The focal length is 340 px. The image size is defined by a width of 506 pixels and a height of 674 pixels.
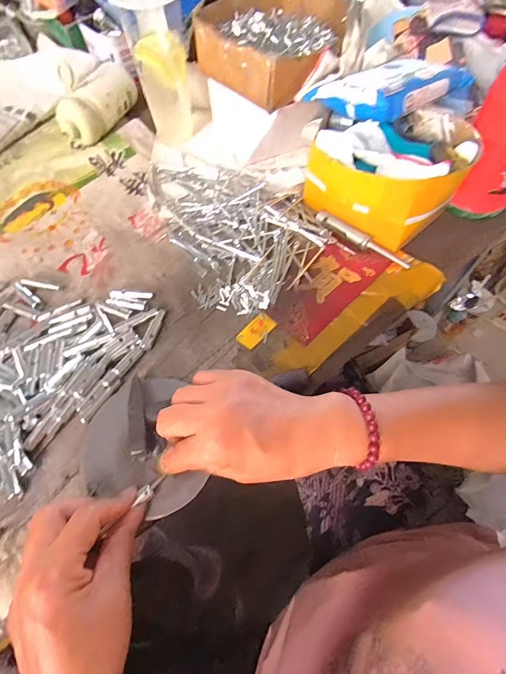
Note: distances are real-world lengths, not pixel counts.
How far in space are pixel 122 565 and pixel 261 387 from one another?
6.58 inches

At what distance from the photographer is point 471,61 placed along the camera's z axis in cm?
49.8

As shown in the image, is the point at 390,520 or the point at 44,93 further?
the point at 44,93

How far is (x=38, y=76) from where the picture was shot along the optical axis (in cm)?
60.7

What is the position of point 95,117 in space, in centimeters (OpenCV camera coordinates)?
(-24.7, -34.4, 53.2)

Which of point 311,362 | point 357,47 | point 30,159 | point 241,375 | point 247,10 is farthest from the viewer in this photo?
point 30,159

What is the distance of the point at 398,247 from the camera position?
16.34 inches

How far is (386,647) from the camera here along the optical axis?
253 mm

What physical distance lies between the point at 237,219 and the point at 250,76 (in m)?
0.17

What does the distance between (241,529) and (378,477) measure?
0.46 m

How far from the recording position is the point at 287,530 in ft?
2.47

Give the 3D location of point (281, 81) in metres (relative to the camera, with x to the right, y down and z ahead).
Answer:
(0.034, -0.305, 0.406)

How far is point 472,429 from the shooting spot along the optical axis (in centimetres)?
29.0

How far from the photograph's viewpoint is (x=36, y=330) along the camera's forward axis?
0.39 meters

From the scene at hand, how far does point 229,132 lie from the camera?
1.816 feet

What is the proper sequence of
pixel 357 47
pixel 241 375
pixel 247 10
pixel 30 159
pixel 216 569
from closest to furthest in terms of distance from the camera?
pixel 241 375 → pixel 357 47 → pixel 247 10 → pixel 30 159 → pixel 216 569

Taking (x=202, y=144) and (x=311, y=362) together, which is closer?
(x=311, y=362)

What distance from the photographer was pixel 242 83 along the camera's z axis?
1.411ft

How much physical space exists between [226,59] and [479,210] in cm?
37.4

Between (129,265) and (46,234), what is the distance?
0.467 feet

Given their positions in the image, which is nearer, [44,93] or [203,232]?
[203,232]

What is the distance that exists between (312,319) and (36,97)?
629mm

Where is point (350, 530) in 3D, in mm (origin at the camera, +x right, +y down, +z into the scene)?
(126, 250, 439)
